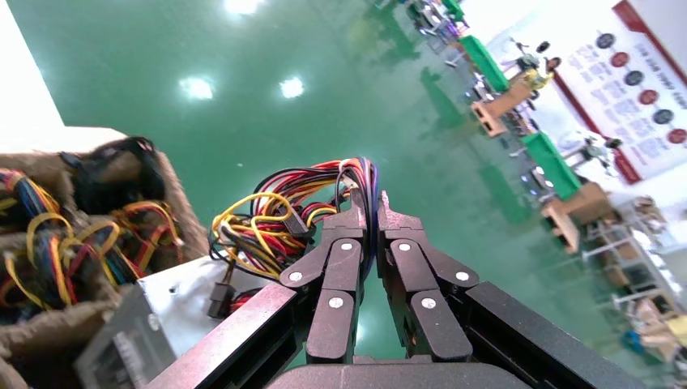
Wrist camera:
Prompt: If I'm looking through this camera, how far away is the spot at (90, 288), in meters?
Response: Its depth is about 0.364 m.

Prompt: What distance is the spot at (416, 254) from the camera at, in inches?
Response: Approximately 4.4 in.

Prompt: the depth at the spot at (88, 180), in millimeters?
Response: Depth: 399 mm.

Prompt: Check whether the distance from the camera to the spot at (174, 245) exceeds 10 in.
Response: yep

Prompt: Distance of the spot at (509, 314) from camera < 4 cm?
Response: nope

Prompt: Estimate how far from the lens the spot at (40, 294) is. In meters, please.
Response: It's about 0.334 m away.

